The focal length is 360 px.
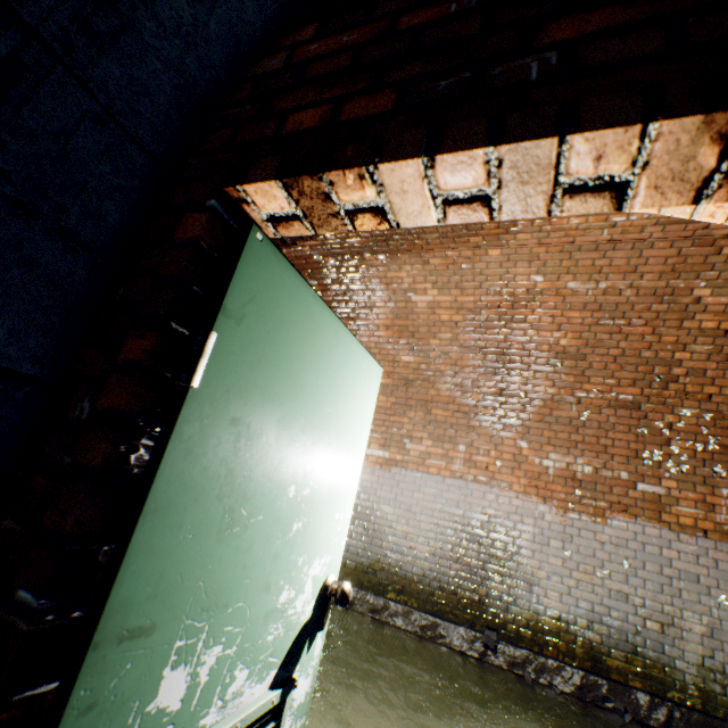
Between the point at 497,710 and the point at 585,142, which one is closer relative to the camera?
the point at 585,142

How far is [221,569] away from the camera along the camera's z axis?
94 centimetres

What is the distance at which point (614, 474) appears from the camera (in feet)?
14.3

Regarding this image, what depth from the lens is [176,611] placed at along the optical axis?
824 millimetres

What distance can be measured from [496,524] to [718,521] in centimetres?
227

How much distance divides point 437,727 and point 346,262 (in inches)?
199

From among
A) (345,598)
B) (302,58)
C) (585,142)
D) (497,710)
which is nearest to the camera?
(585,142)

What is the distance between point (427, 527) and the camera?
4918mm

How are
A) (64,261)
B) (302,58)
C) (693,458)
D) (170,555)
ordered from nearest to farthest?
(170,555) < (64,261) < (302,58) < (693,458)

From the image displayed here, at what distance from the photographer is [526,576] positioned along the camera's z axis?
171 inches

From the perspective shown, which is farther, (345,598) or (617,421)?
(617,421)

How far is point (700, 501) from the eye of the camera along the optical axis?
13.2 feet

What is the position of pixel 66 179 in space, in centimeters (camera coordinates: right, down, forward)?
(-70, -43, 85)

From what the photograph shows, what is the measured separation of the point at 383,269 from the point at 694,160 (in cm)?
444

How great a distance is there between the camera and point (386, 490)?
528 cm

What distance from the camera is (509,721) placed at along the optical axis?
3432 mm

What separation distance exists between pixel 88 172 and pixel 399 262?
4.10 m

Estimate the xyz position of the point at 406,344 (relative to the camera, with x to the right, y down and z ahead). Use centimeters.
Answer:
(64, -30, 543)

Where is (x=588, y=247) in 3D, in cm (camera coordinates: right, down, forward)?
(235, -122, 381)

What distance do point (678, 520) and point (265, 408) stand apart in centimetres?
505

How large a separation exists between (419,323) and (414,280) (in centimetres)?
66

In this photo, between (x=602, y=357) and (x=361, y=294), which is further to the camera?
(x=361, y=294)

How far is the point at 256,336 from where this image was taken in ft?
3.26
